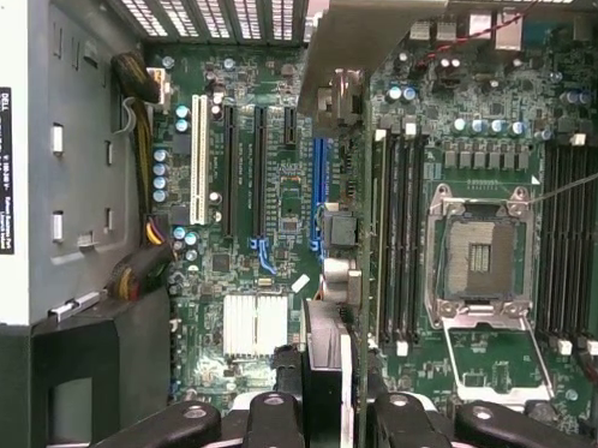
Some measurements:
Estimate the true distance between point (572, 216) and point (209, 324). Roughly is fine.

27 cm

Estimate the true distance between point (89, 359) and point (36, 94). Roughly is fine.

11 cm

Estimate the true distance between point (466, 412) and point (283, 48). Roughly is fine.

28 cm

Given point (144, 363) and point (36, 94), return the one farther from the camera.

Point (144, 363)

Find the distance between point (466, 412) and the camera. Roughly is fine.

10 cm

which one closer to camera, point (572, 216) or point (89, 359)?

Point (89, 359)

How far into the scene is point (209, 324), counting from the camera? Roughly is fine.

33 cm

